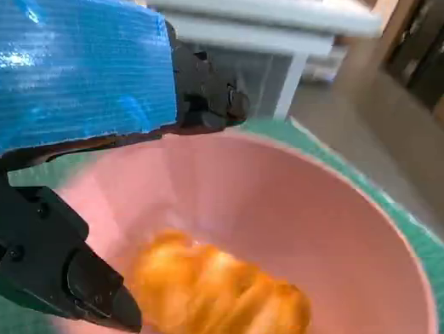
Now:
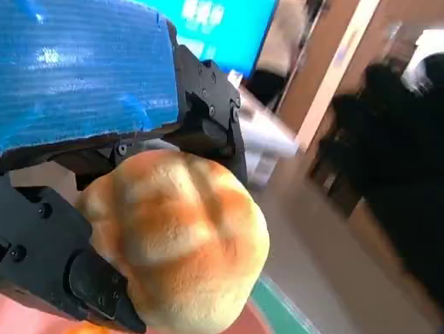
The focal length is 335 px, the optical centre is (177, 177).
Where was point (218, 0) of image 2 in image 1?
out of view
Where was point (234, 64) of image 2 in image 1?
out of view
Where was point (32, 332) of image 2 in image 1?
[109, 243]
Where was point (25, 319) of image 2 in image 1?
[98, 230]
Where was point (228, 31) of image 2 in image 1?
out of view
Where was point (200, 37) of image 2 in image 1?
out of view
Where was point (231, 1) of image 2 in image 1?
out of view
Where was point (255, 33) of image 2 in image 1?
out of view
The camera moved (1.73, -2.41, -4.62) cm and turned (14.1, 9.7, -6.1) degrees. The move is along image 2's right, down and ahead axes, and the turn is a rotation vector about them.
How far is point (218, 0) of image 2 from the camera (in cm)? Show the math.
In image 1: out of view, so can't triangulate
Depth: about 112.8 cm
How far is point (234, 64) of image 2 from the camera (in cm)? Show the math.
In image 1: out of view, so can't triangulate
Depth: about 127.3 cm
